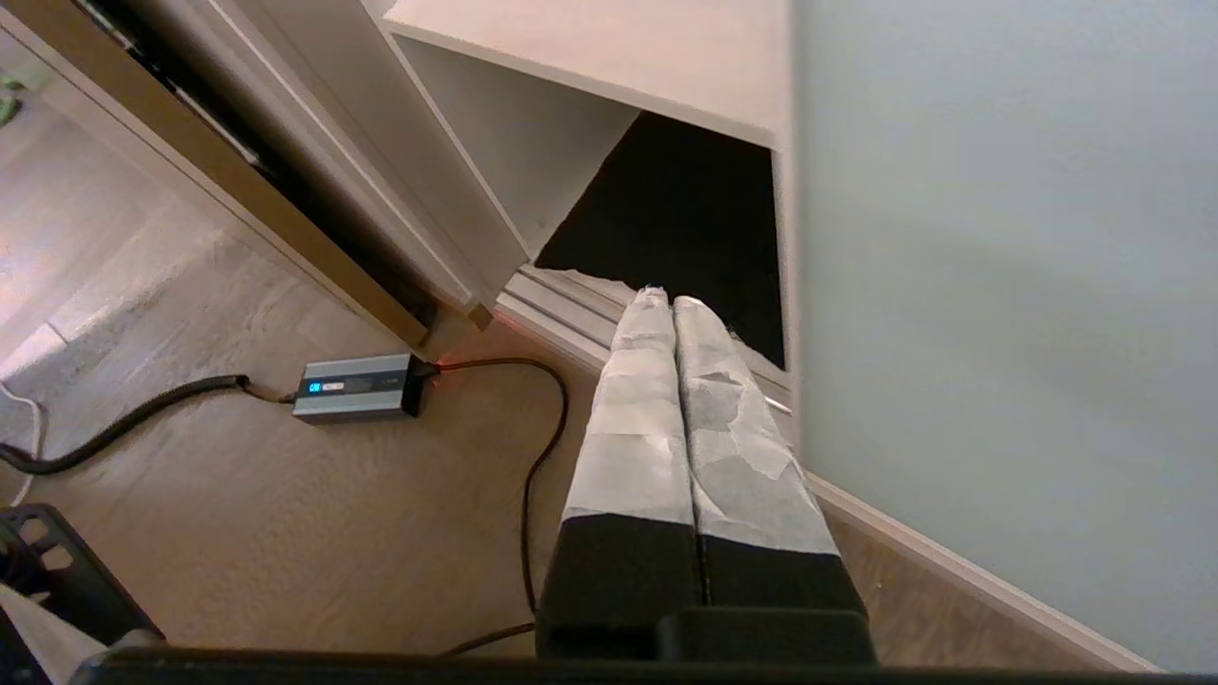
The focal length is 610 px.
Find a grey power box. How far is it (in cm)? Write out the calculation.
Location: (365, 388)
Edge pixels: (297, 395), (424, 383)
Span in the image = sqrt((424 - 297)^2 + (395 - 383)^2) = 128 px
Actual span: about 23.8 cm
Distance from the camera = focal length * actual span / span in the image = 610 * 23.8 / 128 = 113.4 cm
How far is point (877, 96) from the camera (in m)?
0.25
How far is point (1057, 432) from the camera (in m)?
0.38
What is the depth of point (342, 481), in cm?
106.8
